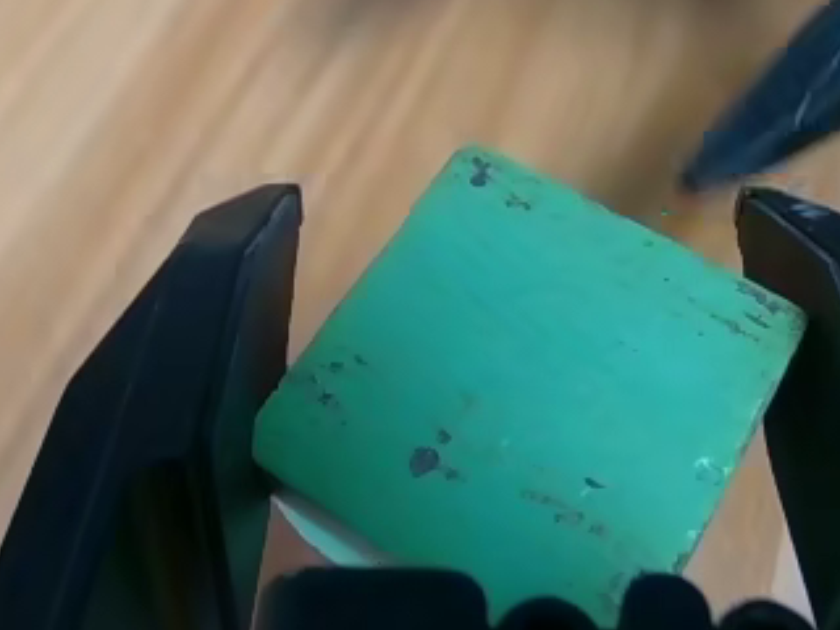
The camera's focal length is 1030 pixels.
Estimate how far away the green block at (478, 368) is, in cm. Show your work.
Actual span ≈ 3.7 cm
Edges: (348, 295), (716, 503)
Span in the image = √((716 - 348)² + (503 - 295)²) = 423 px
Distance from the camera = focal length × actual span / span in the image = 1030 × 3.7 / 423 = 9.0 cm
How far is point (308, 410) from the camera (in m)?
0.091
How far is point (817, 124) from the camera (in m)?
0.142
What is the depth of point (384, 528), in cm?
8.5
